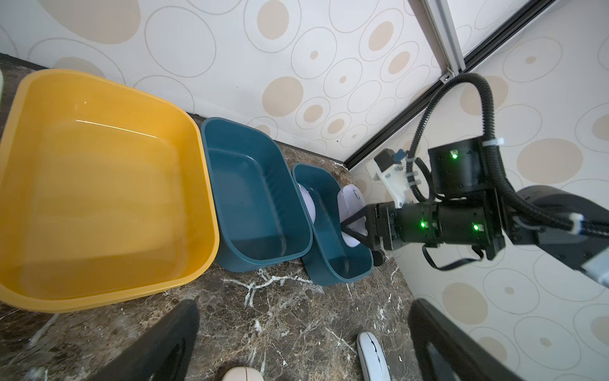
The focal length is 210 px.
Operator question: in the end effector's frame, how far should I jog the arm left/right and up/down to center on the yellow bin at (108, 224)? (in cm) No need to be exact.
22 cm left / 5 cm down.
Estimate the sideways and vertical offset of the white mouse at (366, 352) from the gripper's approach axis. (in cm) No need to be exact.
11 cm right / 31 cm down.
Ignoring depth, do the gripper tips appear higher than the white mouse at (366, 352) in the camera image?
Yes.
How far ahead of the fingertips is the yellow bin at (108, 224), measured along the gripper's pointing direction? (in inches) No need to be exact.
5 in.
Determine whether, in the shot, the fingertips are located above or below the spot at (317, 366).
Above.
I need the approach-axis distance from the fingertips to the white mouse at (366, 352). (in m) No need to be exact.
0.15 m.
